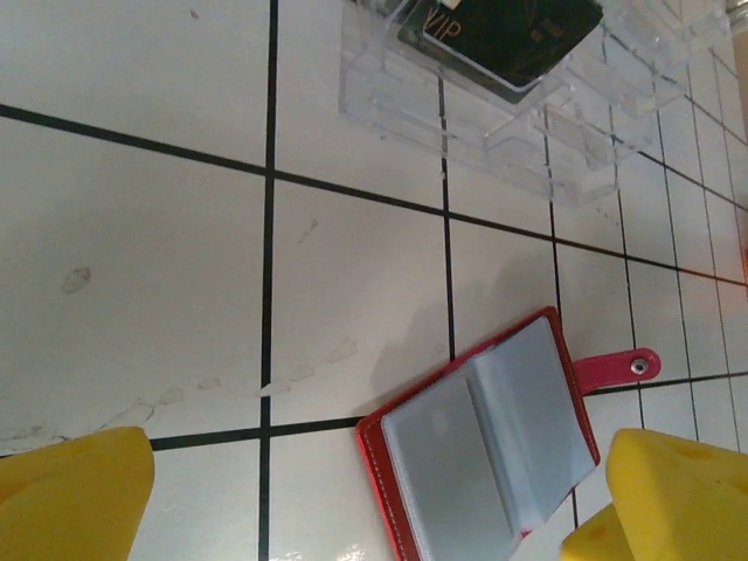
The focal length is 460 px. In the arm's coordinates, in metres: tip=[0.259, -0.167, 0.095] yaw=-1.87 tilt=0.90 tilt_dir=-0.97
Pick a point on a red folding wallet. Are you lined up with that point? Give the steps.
Red folding wallet: at (491, 450)
Spot straight below the gripper: (223, 420)
Gap right in the image ≈ 0.131 m
Gap up in the image ≈ -0.020 m
Image right, in the arm's axes = (cos(yaw), sin(yaw)) = (cos(-1.87), sin(-1.87)) = (-0.295, -0.956)
Image up, in the arm's axes = (-sin(yaw), cos(yaw)) = (0.956, -0.295)
Move = gap right × image right + gap up × image up = 0.131 × (-0.295, -0.956) + (-0.020) × (0.956, -0.295) = (-0.058, -0.119) m
New position = tip + move = (0.259, -0.167) + (-0.058, -0.119) = (0.201, -0.286) m
Length of the move = √((-0.058)² + (-0.119)²) = 0.132 m
Lined up (within 0.02 m)? 0.132 ≥ 0.02, so no
